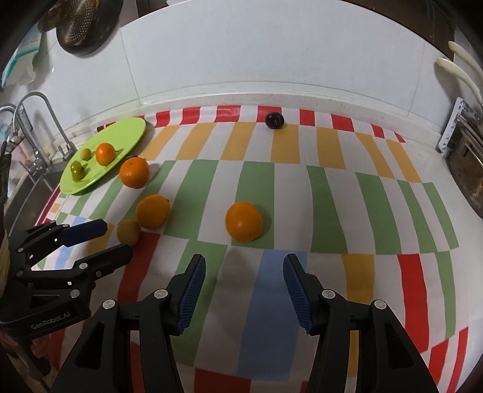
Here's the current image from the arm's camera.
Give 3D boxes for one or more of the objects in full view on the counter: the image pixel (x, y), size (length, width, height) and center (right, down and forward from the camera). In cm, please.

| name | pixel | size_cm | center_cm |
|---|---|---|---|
| orange fruit | [244, 222] | [3.0, 2.7, 2.6] | [0.2, 2.5, 15.6] |
| orange fruit | [152, 211] | [3.7, 2.5, 2.7] | [-8.7, 1.7, 17.1] |

